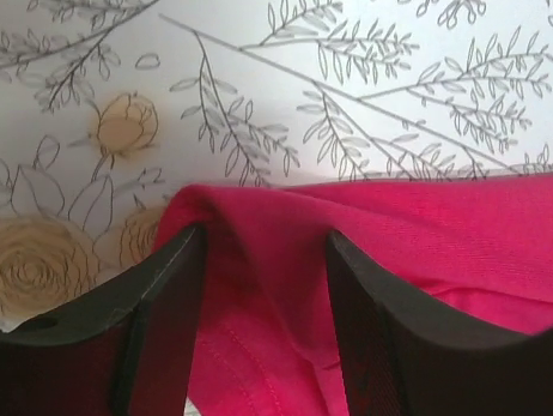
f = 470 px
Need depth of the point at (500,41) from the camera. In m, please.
0.149
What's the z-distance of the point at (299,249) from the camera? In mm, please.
150
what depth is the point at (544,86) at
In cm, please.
15.7
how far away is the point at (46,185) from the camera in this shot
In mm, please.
139
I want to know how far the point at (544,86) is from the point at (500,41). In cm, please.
2.3
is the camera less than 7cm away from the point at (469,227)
No
